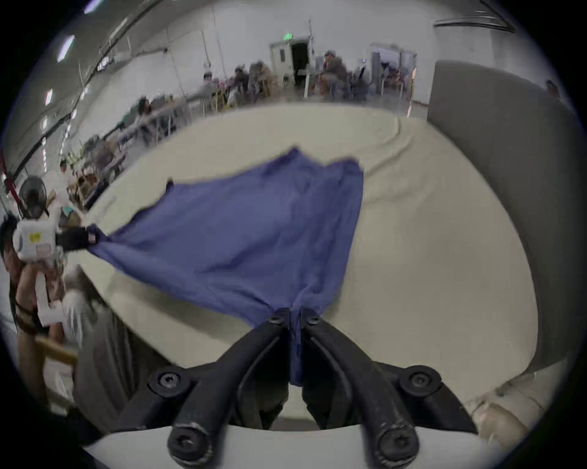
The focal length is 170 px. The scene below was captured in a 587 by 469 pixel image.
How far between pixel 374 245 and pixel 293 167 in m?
0.277

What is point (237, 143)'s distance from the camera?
605 millimetres

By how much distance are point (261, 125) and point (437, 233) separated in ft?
2.667

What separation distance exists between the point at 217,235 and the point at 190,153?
0.586 metres

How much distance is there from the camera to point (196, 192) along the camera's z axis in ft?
1.256

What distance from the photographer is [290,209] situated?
30.9 centimetres

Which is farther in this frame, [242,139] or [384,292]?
[242,139]

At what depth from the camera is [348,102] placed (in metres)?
3.147

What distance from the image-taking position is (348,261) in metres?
0.256

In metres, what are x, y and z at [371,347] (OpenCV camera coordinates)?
(0.099, 0.143, 0.177)

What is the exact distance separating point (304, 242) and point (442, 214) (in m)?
0.330

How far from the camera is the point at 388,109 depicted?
293.3cm

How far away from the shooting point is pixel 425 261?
23.9 centimetres

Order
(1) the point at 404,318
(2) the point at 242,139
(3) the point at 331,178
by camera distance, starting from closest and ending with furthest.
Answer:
1. (1) the point at 404,318
2. (3) the point at 331,178
3. (2) the point at 242,139

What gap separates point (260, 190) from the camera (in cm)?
36.7

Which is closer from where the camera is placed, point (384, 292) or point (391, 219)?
point (384, 292)

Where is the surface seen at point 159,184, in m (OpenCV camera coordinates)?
(-0.490, -0.185, 0.496)

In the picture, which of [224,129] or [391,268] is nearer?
[391,268]

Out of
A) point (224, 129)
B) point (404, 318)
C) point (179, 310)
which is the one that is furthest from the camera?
point (224, 129)

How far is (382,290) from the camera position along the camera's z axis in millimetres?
222

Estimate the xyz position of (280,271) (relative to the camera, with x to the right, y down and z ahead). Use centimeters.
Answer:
(-1.3, 3.7, 17.2)

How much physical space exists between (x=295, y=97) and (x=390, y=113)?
4.227 m

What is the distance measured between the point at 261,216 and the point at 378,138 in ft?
1.863
